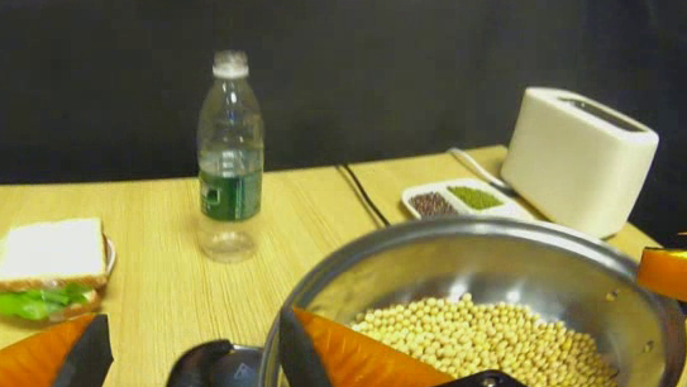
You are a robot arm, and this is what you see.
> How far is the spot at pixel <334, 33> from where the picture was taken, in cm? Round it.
58 centimetres, roughly.
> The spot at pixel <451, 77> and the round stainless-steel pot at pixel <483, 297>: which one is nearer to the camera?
The round stainless-steel pot at pixel <483, 297>, by the look of it.
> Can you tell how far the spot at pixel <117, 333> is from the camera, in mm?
273 millimetres or so.
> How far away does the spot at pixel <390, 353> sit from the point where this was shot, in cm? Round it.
The camera is 13 centimetres from the spot at pixel <390, 353>.
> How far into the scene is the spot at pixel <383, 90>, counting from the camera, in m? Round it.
The depth is 0.68 metres.
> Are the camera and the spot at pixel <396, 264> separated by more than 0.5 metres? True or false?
false
